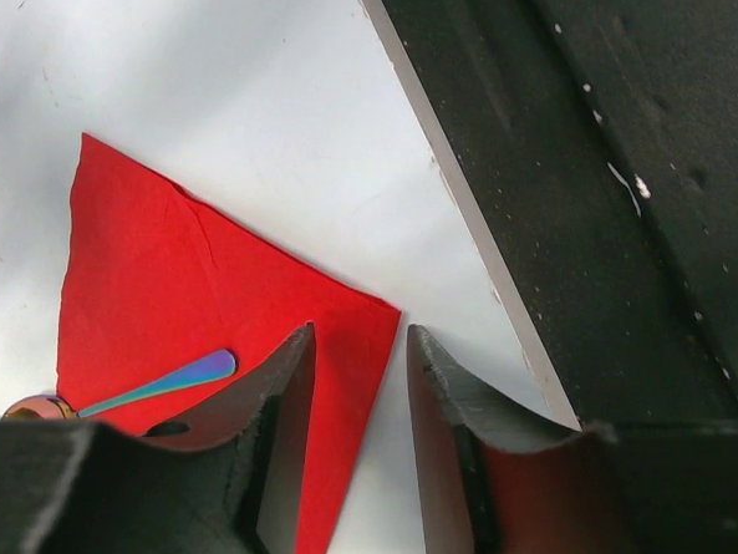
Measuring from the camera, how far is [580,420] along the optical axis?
0.134m

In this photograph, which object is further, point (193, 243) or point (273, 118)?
point (193, 243)

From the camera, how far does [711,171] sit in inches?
4.23

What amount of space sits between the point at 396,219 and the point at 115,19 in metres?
0.174

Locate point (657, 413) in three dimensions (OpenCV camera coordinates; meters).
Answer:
(0.073, 0.035, 0.122)

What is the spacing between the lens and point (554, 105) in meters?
0.126

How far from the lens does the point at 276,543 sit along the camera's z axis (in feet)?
0.283

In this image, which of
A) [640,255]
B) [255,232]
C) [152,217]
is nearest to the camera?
[640,255]

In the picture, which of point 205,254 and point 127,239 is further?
point 127,239

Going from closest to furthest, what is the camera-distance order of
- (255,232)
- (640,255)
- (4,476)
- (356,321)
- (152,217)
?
1. (4,476)
2. (640,255)
3. (356,321)
4. (255,232)
5. (152,217)

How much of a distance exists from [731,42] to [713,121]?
1.6 cm

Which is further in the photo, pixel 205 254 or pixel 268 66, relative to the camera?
pixel 205 254

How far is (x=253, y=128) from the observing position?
0.183 metres

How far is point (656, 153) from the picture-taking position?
0.113 meters

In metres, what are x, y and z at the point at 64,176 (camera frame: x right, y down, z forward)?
(-0.166, -0.055, 0.262)

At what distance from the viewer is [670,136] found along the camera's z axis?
11.1cm

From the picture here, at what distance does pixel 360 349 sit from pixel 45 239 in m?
0.225

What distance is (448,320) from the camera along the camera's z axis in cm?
14.9

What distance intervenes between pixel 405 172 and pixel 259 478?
0.104 m

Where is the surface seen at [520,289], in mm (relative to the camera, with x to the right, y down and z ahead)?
(43, 4, 138)

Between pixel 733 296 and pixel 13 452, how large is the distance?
5.13 inches

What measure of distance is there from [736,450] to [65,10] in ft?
1.021

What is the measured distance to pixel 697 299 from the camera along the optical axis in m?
0.112
